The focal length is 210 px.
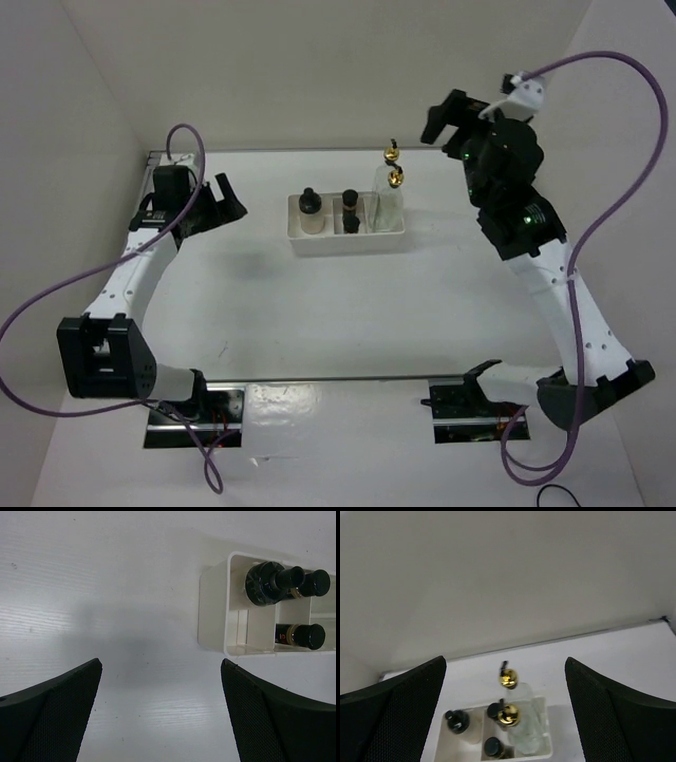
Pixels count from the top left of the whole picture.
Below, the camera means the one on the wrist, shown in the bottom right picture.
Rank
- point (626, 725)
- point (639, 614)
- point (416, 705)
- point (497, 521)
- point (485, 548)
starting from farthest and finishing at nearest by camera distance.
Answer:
point (639, 614)
point (485, 548)
point (497, 521)
point (416, 705)
point (626, 725)

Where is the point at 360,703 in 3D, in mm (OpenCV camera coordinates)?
(-51, 23, 68)

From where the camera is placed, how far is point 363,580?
553 millimetres

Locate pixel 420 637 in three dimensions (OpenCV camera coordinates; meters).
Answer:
(-0.330, 0.008, 0.741)

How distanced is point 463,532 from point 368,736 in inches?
18.69

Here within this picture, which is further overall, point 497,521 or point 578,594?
point 578,594

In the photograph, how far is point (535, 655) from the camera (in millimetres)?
718

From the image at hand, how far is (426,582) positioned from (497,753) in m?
0.468

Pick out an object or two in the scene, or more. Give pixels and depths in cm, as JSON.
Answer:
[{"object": "bottles", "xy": [508, 715], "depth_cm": 33.0}]

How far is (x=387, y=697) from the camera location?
0.268ft

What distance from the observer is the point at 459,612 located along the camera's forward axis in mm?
648

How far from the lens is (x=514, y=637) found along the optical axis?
29.31 inches

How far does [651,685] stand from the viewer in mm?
541

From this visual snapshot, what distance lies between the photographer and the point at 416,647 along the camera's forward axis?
0.789m

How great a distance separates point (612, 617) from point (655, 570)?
18.8 cm

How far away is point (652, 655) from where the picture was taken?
59.2 cm

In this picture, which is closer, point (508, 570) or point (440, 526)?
point (440, 526)

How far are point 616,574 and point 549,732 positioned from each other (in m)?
0.438
